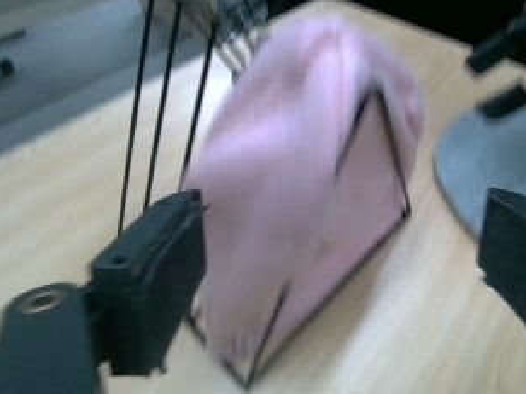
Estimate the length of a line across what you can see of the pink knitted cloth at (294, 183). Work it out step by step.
Physical size: about 17.0 cm
Edges: (203, 320), (385, 48)
Size in pixels = sqrt((385 - 203)^2 + (320 - 48)^2) = 327 px
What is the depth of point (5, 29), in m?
1.066
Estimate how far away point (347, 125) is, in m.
0.130
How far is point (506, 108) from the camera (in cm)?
32.7
